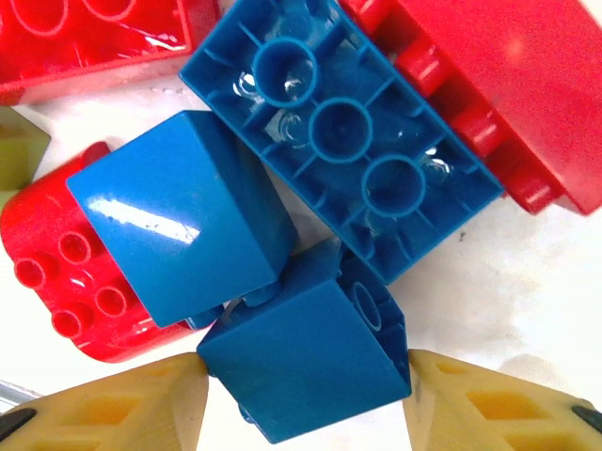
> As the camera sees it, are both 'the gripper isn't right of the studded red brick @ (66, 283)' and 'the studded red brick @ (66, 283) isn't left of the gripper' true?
no
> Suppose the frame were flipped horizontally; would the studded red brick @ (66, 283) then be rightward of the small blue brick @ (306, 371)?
yes
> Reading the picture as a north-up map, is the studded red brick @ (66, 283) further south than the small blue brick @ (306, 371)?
no
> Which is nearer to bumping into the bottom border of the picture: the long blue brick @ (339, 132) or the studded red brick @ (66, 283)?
the studded red brick
